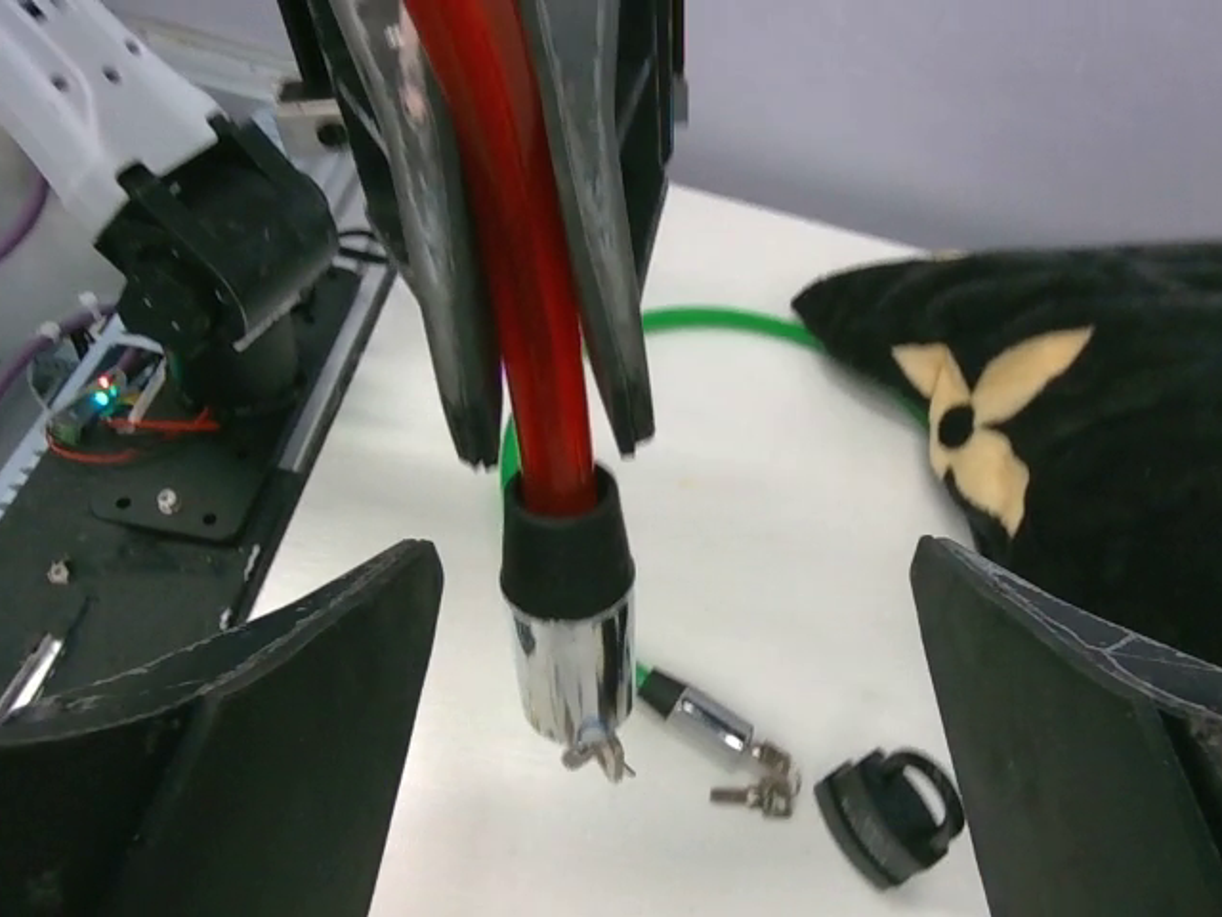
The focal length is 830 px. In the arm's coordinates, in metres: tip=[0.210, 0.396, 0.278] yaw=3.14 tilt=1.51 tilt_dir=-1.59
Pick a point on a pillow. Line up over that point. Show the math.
Pillow: pixel (1215, 405)
Where the gripper would land: (525, 847)
Gap right in the image ~ 0.295 m
Gap up in the image ~ 0.179 m
Image right, in the arm's axes = (cos(yaw), sin(yaw)) = (cos(3.14), sin(3.14)) = (-1.000, 0.002)
Image up, in the arm's axes = (-sin(yaw), cos(yaw)) = (-0.002, -1.000)
Move = gap right * image right + gap up * image up = 0.295 * (-1.000, 0.002) + 0.179 * (-0.002, -1.000) = (-0.295, -0.178) m
New position = tip + move = (0.210, 0.396) + (-0.295, -0.178) = (-0.085, 0.218) m
Length of the move = sqrt((-0.295)**2 + (-0.178)**2) = 0.345 m
Lined up already (within 0.02 m)? 0.345 >= 0.02, so no
